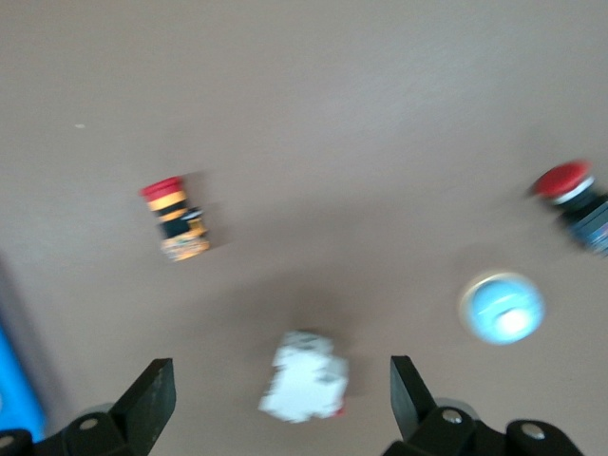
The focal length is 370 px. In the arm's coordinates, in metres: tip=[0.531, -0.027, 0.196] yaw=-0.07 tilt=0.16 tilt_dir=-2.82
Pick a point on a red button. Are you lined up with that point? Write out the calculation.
Red button: at (566, 176)
Spot straight below the gripper: (323, 253)
Offset right in the image ~ 0.203 m
Offset up in the image ~ 0.075 m
Image right, in the arm's axes = (cos(yaw), sin(yaw)) = (cos(-0.07), sin(-0.07)) = (0.998, -0.070)
Image up, in the arm's axes = (-sin(yaw), cos(yaw)) = (0.070, 0.998)
Move = offset right * image right + offset up * image up = 0.203 * (0.998, -0.070) + 0.075 * (0.070, 0.998) = (0.208, 0.061) m
New position = tip + move = (0.531, -0.027) + (0.208, 0.061) = (0.739, 0.034) m
Distance to move = sqrt(0.208**2 + 0.061**2) = 0.217 m
Lined up (within 0.02 m)? 0.217 >= 0.02, so no
